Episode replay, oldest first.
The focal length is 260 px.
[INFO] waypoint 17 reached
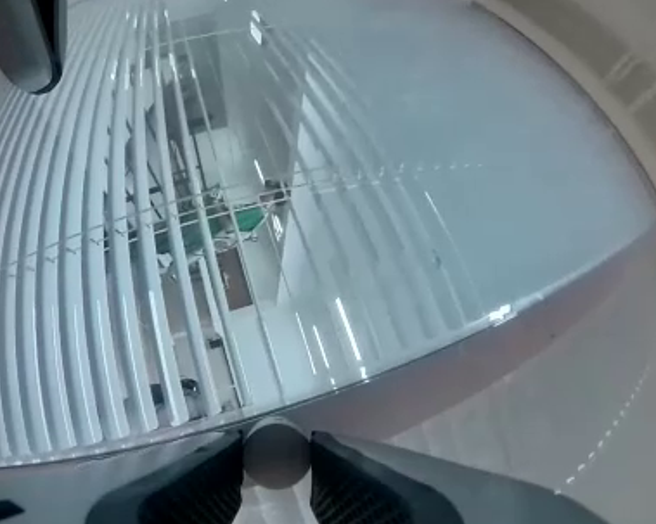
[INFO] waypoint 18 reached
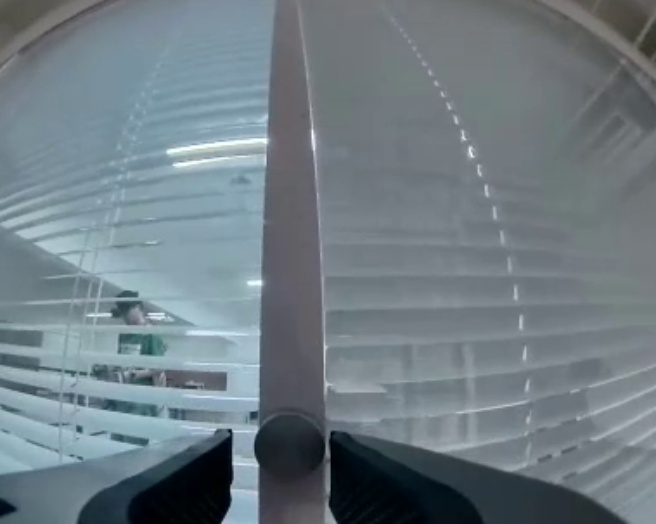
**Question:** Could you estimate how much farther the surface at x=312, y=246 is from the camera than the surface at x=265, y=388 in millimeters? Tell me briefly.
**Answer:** It's 32 mm farther away.

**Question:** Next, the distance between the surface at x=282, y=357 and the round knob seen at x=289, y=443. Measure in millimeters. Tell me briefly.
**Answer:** Around 41 mm.

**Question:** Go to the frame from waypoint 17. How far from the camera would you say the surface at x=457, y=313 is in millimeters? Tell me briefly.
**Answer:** Its depth is about 169 mm.

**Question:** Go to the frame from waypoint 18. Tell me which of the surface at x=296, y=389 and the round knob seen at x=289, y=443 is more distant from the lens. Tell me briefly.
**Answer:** The more distant is the surface at x=296, y=389.

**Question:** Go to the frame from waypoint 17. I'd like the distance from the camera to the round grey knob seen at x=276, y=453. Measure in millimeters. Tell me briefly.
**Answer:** It's 99 mm away.

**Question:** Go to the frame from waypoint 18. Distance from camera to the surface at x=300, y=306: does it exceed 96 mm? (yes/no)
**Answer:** yes

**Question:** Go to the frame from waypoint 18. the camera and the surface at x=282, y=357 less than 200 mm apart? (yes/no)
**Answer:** yes

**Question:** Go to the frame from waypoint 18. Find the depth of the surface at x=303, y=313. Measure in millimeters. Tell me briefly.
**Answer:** Around 129 mm.

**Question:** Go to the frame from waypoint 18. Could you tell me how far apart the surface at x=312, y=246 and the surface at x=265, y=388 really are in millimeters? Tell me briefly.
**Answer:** Roughly 79 mm in a straight line.

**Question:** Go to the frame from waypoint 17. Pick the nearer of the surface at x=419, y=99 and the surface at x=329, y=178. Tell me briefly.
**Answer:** I'd say the surface at x=329, y=178.

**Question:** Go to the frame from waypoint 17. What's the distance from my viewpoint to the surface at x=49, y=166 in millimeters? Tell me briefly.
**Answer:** I'd say 155 mm.

